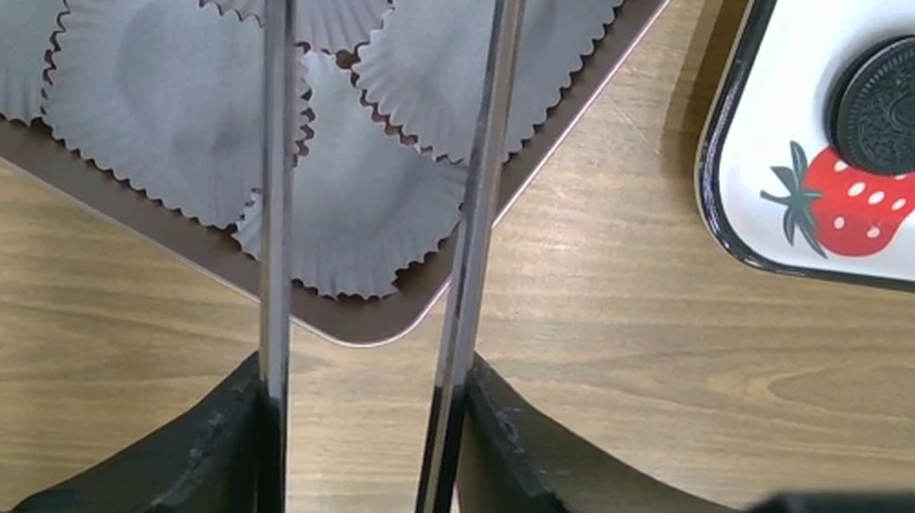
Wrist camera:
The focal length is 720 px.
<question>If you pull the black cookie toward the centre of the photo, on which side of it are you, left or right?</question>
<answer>left</answer>
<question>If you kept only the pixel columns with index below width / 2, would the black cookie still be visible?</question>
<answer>no</answer>
